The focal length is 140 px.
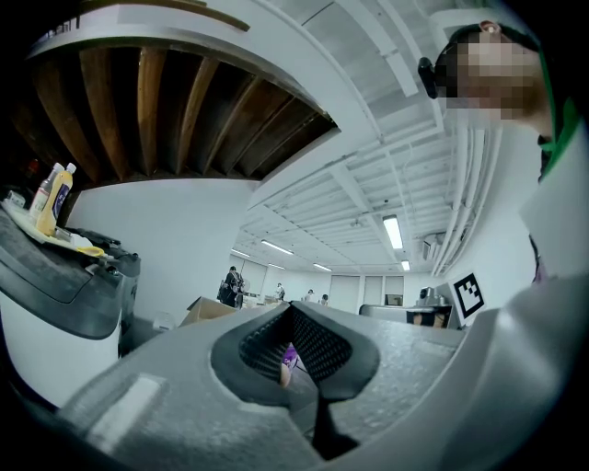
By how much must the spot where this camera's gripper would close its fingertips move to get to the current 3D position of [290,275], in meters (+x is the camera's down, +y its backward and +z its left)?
(1.565, -5.006, 0.116)

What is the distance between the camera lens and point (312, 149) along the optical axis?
116.8cm

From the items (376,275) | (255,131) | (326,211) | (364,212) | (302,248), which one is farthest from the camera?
(376,275)

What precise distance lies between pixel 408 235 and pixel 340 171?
2374 millimetres

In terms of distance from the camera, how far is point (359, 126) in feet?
2.775

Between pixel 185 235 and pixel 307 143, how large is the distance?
1.570 metres

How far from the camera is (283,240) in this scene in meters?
3.884

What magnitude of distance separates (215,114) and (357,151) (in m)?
1.158

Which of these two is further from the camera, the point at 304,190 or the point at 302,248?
the point at 302,248

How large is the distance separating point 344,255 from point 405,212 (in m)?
2.772

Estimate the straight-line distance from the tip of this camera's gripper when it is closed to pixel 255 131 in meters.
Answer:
1.240

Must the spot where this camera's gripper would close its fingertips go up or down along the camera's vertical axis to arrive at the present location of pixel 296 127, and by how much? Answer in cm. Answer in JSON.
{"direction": "up", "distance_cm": 94.1}

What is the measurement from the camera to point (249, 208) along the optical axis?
238.4 centimetres

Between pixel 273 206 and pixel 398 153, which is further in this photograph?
pixel 273 206

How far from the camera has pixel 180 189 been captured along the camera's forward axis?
46.18 inches

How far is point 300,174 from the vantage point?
57.93 inches

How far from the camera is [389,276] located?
448.2 cm

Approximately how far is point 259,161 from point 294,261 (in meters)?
3.660

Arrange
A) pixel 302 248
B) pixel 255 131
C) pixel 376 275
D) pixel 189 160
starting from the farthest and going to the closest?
pixel 376 275 → pixel 302 248 → pixel 189 160 → pixel 255 131

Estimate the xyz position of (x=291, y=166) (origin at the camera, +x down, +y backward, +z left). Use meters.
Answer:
(-0.708, -1.384, 0.020)

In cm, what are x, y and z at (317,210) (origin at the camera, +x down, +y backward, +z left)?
(-41.1, -246.6, -44.7)

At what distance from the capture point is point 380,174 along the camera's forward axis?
1.481 metres

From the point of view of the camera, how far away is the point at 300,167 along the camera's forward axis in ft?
4.552

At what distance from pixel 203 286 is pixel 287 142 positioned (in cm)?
179.8

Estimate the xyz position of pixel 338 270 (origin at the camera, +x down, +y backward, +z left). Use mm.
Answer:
(1375, -4774, -1620)

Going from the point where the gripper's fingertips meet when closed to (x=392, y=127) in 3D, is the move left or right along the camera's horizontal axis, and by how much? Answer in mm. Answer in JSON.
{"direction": "right", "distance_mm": 786}

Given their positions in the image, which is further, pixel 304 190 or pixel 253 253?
pixel 253 253
